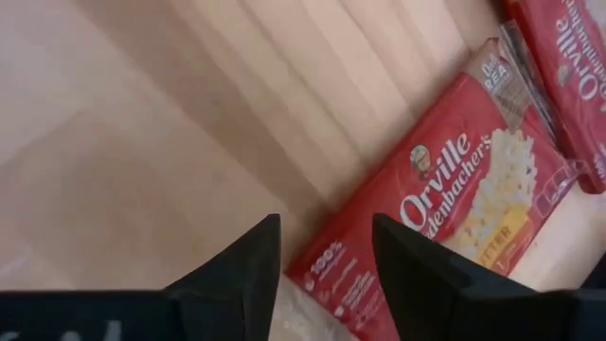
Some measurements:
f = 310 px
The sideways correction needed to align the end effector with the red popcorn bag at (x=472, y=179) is 7.6 centimetres to the right.
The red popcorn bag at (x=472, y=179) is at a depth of 15.3 centimetres.
